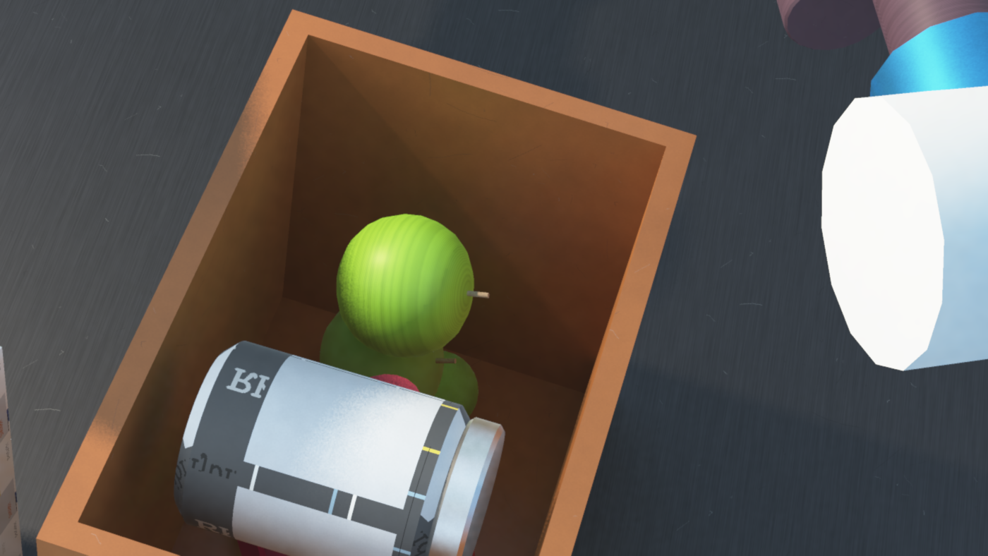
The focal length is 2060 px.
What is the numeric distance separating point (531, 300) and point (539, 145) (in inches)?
4.84

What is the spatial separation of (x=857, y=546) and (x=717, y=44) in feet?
1.173

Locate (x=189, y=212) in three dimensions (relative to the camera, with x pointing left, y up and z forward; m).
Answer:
(0.173, 0.038, 1.170)

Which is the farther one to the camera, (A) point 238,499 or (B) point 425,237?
(B) point 425,237

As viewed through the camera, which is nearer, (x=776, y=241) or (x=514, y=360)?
(x=514, y=360)

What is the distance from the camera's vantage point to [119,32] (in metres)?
1.240

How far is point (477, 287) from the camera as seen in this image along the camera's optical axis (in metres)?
1.084

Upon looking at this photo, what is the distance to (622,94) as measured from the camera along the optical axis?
126.7 cm

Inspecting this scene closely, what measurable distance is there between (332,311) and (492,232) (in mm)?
136

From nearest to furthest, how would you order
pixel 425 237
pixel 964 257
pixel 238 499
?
pixel 964 257
pixel 238 499
pixel 425 237

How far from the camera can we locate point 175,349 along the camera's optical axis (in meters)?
0.889

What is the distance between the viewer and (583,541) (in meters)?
1.082

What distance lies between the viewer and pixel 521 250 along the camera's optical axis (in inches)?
41.30

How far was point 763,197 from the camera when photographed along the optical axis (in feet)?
4.053

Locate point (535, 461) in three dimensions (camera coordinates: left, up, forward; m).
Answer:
(-0.023, -0.098, 1.103)

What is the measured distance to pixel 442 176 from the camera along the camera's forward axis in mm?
1020

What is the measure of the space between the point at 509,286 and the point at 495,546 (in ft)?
0.445
